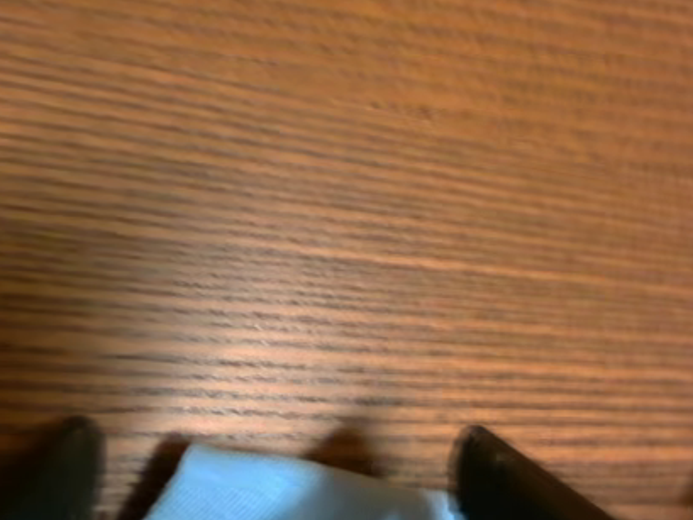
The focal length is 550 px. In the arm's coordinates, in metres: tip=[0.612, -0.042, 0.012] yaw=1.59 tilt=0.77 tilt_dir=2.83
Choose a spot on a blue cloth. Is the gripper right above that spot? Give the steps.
Blue cloth: at (248, 503)
Spot straight below the gripper: (250, 440)
Gap right in the image ≈ -0.001 m
Gap up in the image ≈ -0.011 m
Image right, in the arm's axes = (cos(yaw), sin(yaw)) = (cos(1.59), sin(1.59)) = (-0.019, 1.000)
Image up, in the arm's axes = (-sin(yaw), cos(yaw)) = (-1.000, -0.019)
Move = gap right · image right + gap up · image up = -0.001 · (-0.019, 1.000) + (-0.011) · (-1.000, -0.019) = (0.011, -0.001) m
New position = tip + move = (0.612, -0.042) + (0.011, -0.001) = (0.623, -0.043) m
Distance to move = √(0.011² + (-0.001)²) = 0.011 m
Lined up (within 0.02 m)? 0.011 < 0.02, so yes
